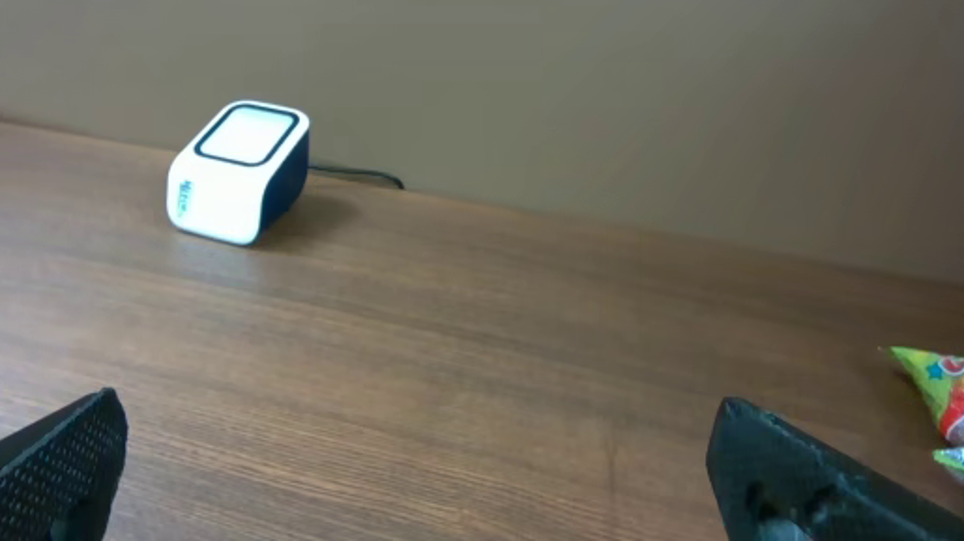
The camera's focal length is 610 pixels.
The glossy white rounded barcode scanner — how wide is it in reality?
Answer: 11.0 cm
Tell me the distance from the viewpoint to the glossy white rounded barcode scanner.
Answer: 49.7 cm
